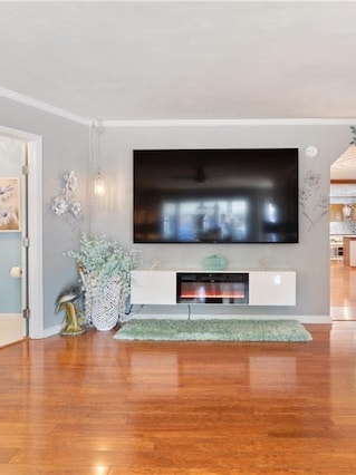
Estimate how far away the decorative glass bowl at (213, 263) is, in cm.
434.8
